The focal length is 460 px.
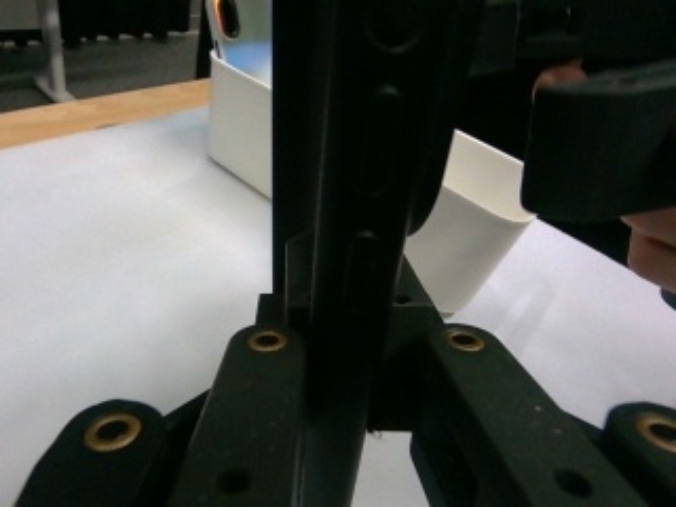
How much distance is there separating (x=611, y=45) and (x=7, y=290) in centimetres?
30.2

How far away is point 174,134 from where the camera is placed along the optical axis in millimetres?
430

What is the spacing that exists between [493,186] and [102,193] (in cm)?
30.3

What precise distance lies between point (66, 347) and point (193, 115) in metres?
0.31

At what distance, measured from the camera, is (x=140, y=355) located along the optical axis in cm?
24.3

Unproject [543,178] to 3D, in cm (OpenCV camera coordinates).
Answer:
(3.4, -1.2, 7.9)

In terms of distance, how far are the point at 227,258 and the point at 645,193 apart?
10.89 inches

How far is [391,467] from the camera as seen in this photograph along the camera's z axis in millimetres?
241

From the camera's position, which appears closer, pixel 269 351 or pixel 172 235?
pixel 269 351

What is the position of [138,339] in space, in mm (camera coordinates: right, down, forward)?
(-114, 49, 250)

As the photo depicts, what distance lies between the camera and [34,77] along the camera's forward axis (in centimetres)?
161.5

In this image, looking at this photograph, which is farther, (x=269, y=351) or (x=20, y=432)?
(x=20, y=432)

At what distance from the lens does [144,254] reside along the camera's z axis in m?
0.30

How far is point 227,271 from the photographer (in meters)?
0.31

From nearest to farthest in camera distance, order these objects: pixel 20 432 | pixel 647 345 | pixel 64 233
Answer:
pixel 20 432 < pixel 64 233 < pixel 647 345

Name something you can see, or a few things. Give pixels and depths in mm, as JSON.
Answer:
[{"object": "case", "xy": [472, 235], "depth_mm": 294}]

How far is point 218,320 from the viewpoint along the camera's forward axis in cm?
27.8

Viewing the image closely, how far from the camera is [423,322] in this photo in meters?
0.08
